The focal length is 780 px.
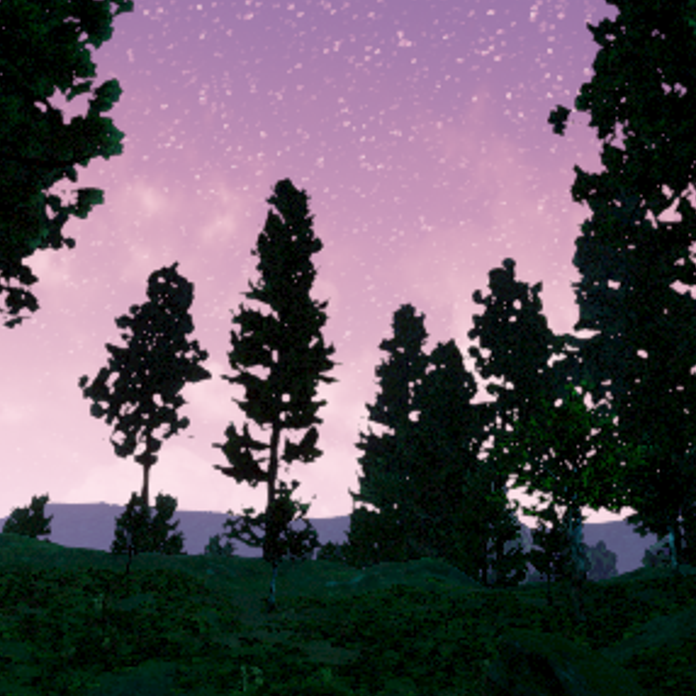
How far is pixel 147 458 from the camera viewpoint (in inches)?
2126

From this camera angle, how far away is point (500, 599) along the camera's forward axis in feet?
102

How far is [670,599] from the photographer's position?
88.5 feet

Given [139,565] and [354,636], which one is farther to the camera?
[139,565]

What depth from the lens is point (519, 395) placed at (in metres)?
62.1

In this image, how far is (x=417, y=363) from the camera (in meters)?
74.2

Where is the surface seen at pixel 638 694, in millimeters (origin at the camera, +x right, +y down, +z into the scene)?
(5302, 6237, 14875)

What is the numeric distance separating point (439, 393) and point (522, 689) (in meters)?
50.9

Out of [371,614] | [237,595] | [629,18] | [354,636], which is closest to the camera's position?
[354,636]

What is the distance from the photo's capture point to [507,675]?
15356 millimetres

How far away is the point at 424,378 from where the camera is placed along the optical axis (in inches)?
2974

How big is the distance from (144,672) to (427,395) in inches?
1866

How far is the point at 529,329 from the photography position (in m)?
63.0

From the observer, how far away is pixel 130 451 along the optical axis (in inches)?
2039

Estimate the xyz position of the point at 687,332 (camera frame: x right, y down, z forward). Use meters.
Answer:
(27.60, -1.55, 63.54)

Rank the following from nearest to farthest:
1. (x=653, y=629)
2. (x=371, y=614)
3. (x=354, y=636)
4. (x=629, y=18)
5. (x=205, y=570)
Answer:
1. (x=653, y=629)
2. (x=354, y=636)
3. (x=629, y=18)
4. (x=371, y=614)
5. (x=205, y=570)

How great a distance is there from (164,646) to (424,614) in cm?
1103

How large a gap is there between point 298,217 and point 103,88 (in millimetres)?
35414

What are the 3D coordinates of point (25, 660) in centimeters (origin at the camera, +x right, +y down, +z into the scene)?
(-861, 822, 2163)

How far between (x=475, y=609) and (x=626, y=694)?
15988mm

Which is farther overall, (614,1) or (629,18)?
(614,1)

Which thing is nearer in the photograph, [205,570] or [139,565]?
[139,565]

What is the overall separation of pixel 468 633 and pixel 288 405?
72.4 feet
